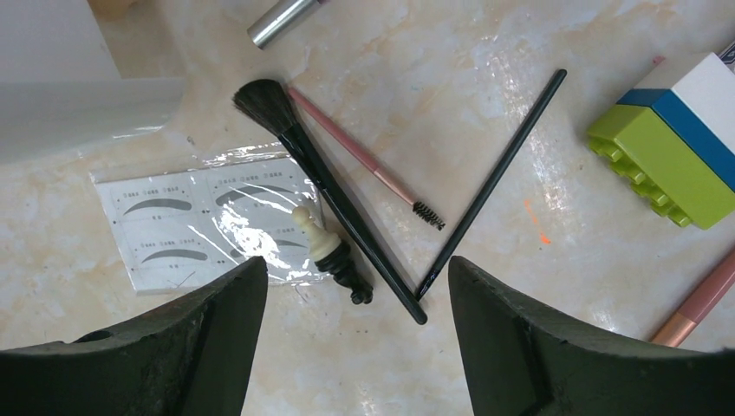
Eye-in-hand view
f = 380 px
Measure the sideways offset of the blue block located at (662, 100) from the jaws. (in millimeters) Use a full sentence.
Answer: To line the gripper up with the blue block located at (662, 100), it needs to move 131 mm to the right.
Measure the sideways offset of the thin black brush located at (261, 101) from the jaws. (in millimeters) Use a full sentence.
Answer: To line the gripper up with the thin black brush located at (261, 101), it needs to move 54 mm to the left.
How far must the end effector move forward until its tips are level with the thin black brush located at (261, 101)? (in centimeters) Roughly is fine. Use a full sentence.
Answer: For the fingertips to be even with the thin black brush located at (261, 101), the arm must advance 10 cm.
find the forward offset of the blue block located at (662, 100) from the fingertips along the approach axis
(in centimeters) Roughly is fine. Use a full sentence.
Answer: For the fingertips to be even with the blue block located at (662, 100), the arm must advance 6 cm.
